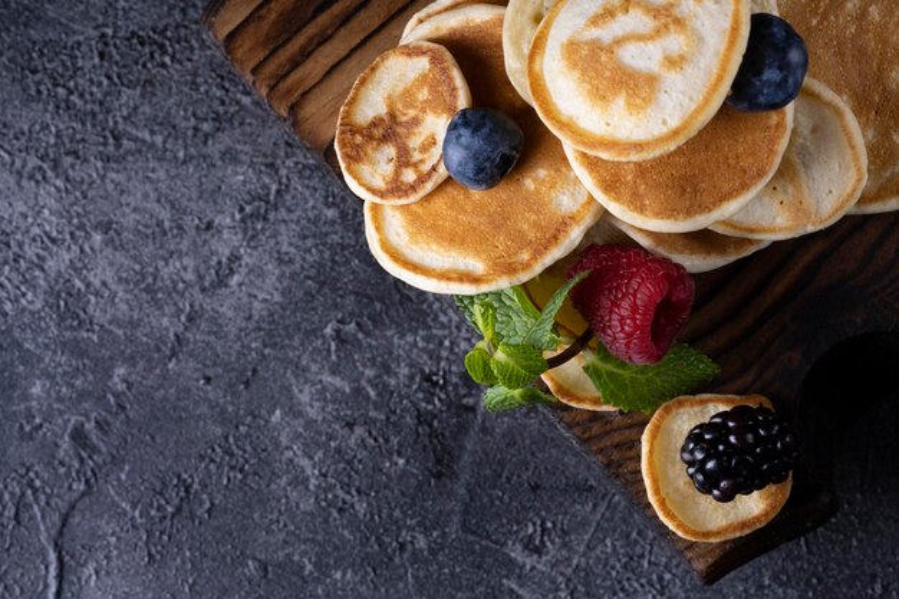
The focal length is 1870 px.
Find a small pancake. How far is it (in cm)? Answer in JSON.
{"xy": [692, 174], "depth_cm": 34.3}
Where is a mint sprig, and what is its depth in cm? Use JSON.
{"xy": [539, 335], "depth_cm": 35.9}
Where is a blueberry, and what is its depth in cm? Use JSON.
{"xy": [770, 66], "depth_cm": 32.7}
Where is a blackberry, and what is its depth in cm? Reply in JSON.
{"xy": [738, 453], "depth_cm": 37.1}
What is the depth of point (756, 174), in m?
0.34
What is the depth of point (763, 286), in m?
0.39
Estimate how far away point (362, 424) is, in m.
0.44
